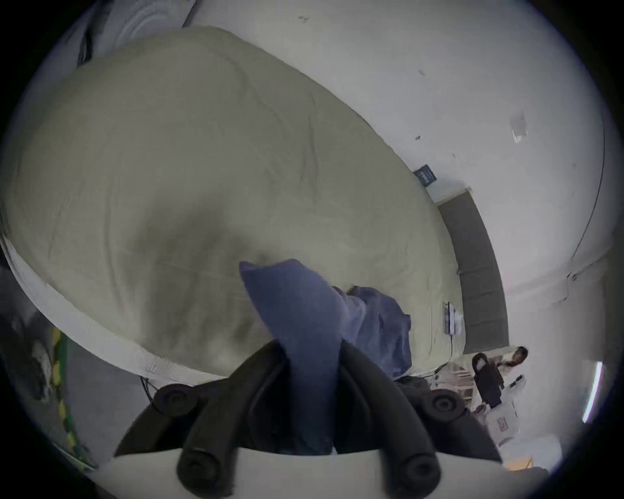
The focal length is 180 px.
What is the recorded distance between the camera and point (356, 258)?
37.7 centimetres

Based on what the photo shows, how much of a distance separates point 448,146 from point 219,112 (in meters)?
1.302

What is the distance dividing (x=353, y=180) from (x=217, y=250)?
39.8cm

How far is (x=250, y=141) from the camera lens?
296mm

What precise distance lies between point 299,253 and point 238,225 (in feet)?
0.343

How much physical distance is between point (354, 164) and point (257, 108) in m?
0.320

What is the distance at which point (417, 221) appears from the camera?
0.717 m

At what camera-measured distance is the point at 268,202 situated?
28.5 centimetres

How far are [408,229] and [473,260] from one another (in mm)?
682

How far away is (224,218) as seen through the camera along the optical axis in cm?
23.2

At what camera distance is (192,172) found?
216 millimetres

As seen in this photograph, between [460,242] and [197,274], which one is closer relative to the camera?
[197,274]

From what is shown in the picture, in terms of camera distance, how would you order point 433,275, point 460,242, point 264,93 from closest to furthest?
point 264,93 < point 433,275 < point 460,242

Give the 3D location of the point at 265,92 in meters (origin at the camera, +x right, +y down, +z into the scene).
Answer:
(-0.130, -0.441, 0.378)

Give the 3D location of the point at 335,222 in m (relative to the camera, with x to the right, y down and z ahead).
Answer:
(0.048, -0.056, 0.369)

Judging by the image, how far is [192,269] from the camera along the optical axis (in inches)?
7.46

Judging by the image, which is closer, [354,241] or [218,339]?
[218,339]

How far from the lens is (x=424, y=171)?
3.574ft

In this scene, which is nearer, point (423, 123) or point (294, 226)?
point (294, 226)

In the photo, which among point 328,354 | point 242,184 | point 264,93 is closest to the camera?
point 328,354

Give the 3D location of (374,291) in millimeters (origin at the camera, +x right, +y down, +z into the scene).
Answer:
(123, 82, 347)

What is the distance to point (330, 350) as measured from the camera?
0.277 feet

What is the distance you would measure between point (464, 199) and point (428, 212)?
51.0 cm
